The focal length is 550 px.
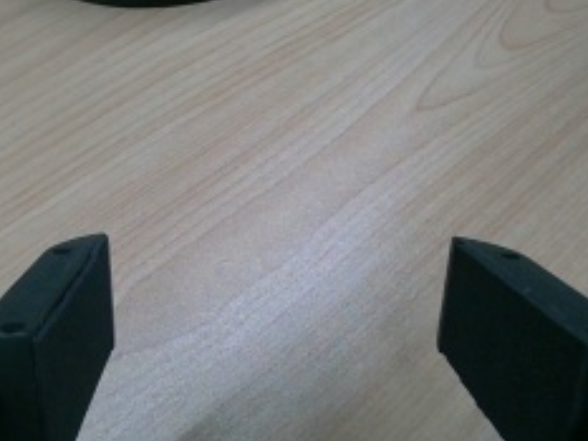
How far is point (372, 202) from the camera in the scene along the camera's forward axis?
16.2 cm

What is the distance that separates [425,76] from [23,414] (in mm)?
170

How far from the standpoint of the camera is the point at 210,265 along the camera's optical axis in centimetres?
14.7

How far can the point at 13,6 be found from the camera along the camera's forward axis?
0.227 metres

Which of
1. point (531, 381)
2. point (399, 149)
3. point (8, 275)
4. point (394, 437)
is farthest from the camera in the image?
point (399, 149)

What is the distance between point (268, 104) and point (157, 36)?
61mm

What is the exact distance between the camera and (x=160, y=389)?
125mm

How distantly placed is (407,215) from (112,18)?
0.485 feet

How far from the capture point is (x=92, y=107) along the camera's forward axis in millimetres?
187

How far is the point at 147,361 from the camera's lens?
12.9 centimetres

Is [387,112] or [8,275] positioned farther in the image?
[387,112]

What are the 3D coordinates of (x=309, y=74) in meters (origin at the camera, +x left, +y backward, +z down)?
(-0.005, -0.198, -0.052)

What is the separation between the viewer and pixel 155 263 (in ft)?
0.485

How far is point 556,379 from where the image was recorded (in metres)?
0.075

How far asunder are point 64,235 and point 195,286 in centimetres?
4.4

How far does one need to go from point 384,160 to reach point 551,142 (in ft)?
0.165

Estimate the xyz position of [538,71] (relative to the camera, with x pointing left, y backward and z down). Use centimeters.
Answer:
(-8.1, -19.7, -5.0)

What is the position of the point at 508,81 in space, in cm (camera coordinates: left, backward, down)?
(-7.0, -19.4, -4.6)

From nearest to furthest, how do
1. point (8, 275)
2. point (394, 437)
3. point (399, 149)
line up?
point (394, 437)
point (8, 275)
point (399, 149)

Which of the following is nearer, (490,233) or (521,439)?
(521,439)

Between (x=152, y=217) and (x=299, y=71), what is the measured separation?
0.079m

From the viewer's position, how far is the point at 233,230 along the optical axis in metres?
0.155

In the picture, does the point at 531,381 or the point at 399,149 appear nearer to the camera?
the point at 531,381
